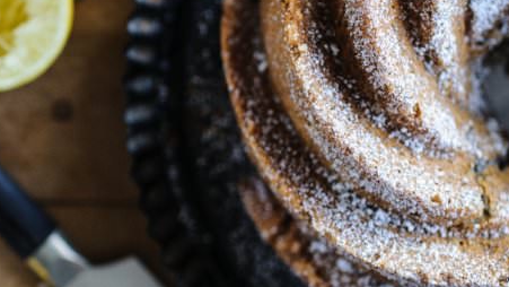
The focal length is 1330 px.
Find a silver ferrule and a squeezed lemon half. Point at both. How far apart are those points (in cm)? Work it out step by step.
Silver ferrule: at (56, 261), depth ≈ 47.5 cm
Squeezed lemon half: at (0, 1), depth ≈ 47.5 cm
Difference across the image ≈ 9.5 cm
Depth difference = 47.5 − 47.5 = 0.0 cm
Straight-line distance = √(difference across the image² + depth difference²) = √(9.5² + 0.0²) = 9.5 cm
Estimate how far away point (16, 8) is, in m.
0.47
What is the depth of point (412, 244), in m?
0.40
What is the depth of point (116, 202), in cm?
48.7
